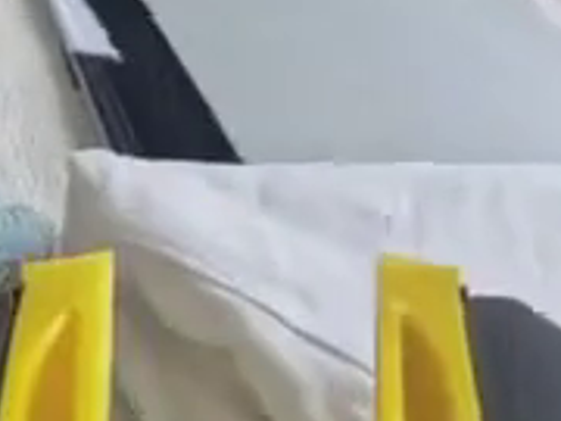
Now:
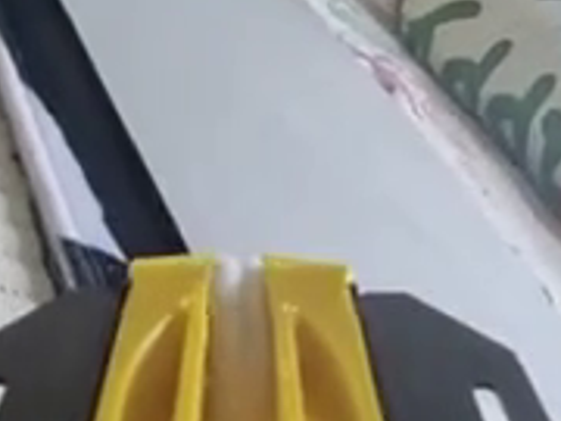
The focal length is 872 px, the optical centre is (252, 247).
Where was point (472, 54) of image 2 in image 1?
out of view
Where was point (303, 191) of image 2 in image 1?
[312, 15]
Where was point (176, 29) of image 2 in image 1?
out of view
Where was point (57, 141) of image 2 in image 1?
[83, 6]
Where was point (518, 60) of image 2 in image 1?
out of view
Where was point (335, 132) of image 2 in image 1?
out of view
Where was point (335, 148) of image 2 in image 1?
out of view
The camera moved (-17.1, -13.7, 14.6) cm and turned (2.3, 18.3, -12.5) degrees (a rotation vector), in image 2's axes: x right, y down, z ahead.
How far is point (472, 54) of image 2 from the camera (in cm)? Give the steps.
Same point in image 1: out of view, so can't triangulate
Depth ≈ 186.2 cm
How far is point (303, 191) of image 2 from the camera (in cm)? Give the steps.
Same point in image 1: (312, 15)
Lens distortion: small
Corrected for the turn = (312, 15) rotated by (-2.3, -18.3, 12.5) degrees = (78, 36)
Parallax in x = 78 - 303 = -225 px
Pixels from centre = 78 - 252 = -174 px
Depth = (focal length × move right - pixels from centre × move ahead) / parallax = (872 × (-17.1) - (-174) × 14.6) / (-225) = (-14911.2 - (-2540.4)) / (-225) = -12370.8 / (-225) = 55.0 cm
